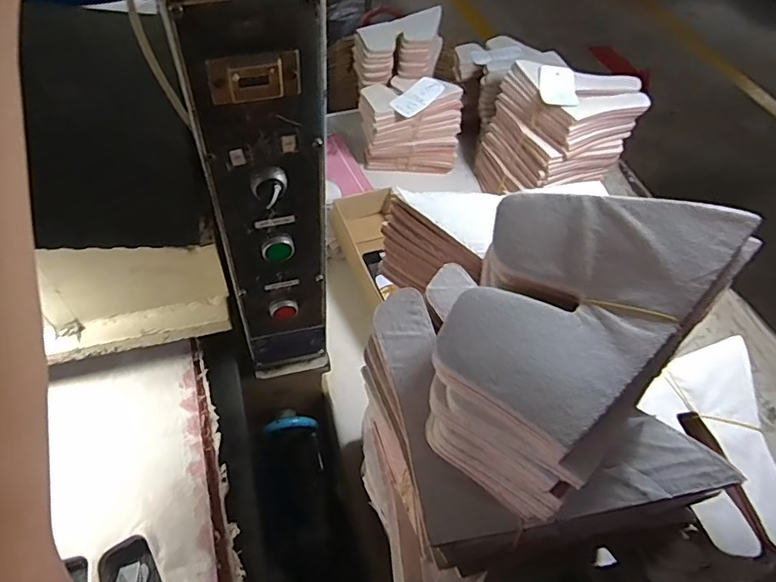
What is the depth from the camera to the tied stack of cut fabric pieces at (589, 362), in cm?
25.5
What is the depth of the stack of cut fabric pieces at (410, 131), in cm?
98.6
